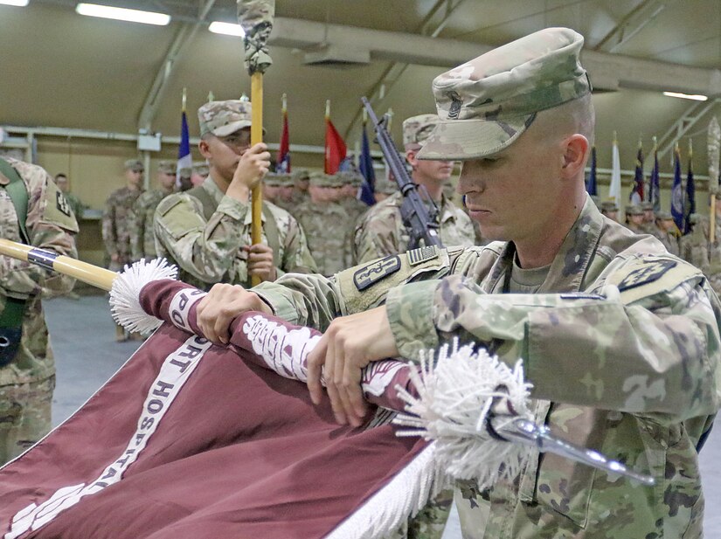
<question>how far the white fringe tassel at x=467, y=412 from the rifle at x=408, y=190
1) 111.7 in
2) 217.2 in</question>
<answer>1</answer>
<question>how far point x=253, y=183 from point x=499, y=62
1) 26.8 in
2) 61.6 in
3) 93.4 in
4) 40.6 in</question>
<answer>2</answer>
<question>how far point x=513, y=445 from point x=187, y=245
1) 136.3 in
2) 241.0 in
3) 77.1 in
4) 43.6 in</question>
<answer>3</answer>
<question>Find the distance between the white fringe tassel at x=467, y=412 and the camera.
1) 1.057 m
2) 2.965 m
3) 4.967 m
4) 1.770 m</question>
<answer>4</answer>
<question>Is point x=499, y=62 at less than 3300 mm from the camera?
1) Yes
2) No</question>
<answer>1</answer>
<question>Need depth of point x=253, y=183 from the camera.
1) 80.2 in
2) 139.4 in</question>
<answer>2</answer>
